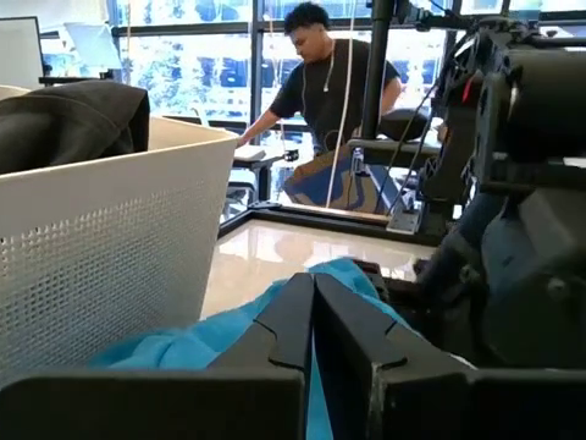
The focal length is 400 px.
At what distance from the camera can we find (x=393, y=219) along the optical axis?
0.83 meters

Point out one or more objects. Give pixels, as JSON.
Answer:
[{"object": "person", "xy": [320, 104]}]

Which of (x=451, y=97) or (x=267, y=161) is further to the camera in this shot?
(x=267, y=161)

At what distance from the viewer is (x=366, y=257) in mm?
698

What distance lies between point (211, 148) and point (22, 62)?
373.6 cm

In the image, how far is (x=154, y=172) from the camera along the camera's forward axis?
235 millimetres

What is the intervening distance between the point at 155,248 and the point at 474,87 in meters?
0.37

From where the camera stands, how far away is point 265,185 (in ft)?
8.61

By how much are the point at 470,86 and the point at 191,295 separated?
35.9cm

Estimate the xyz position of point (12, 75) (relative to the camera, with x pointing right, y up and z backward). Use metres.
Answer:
(-2.325, 1.201, -3.115)

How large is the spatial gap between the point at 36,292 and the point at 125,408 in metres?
0.18

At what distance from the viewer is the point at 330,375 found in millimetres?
85

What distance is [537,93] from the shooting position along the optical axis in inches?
8.24

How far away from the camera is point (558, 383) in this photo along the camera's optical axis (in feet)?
0.12

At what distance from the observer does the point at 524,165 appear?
216 mm

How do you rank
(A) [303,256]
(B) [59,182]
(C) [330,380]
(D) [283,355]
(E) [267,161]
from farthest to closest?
(E) [267,161]
(A) [303,256]
(B) [59,182]
(C) [330,380]
(D) [283,355]

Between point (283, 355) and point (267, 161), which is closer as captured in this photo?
point (283, 355)

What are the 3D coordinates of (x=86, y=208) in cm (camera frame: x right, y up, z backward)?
(-10.6, 0.6, -19.4)
